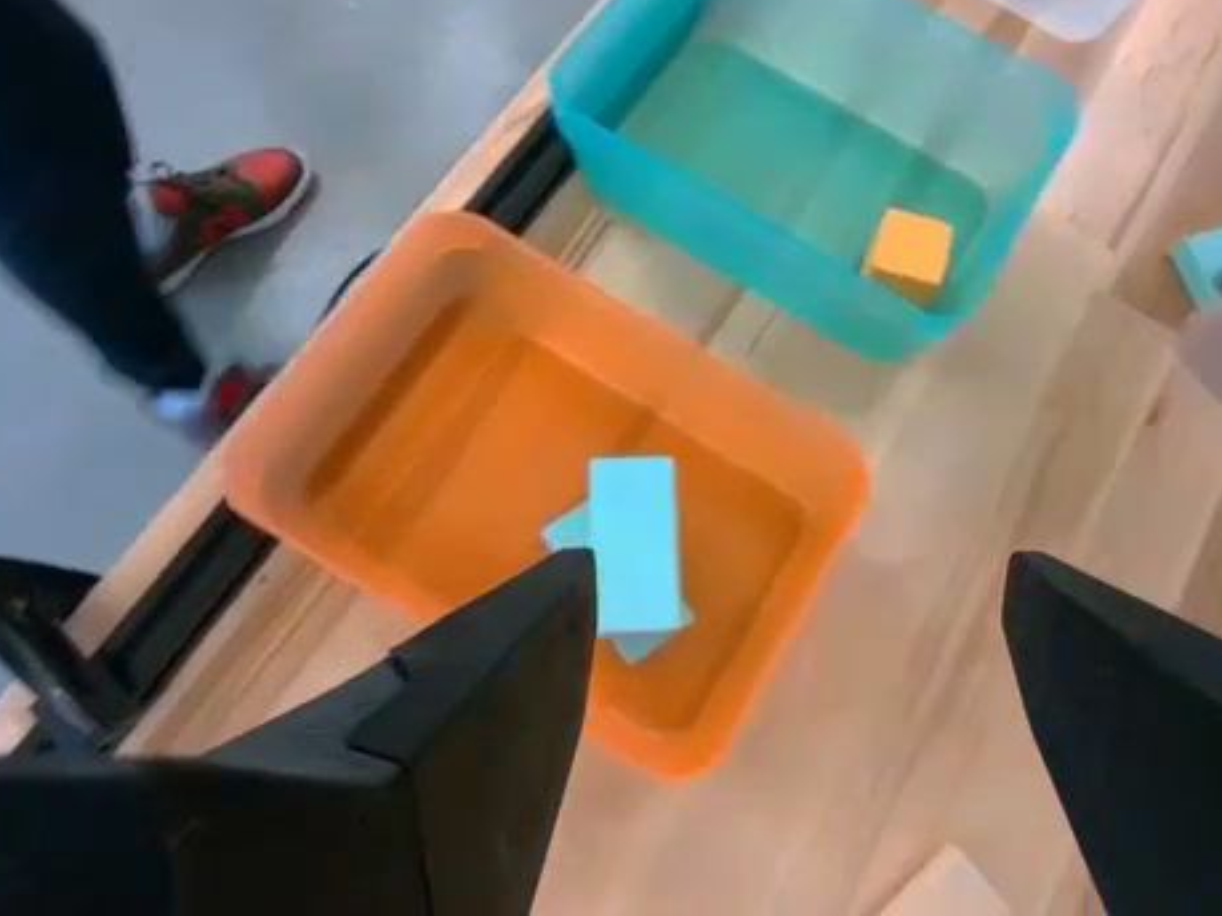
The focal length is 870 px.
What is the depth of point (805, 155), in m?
0.40
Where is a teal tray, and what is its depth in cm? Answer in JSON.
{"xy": [781, 105], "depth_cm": 40.9}
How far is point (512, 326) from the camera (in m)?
0.36
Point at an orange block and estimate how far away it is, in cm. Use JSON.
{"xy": [906, 262], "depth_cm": 35.5}
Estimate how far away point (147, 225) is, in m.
1.21
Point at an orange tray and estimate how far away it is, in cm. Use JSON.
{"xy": [480, 374], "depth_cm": 35.6}
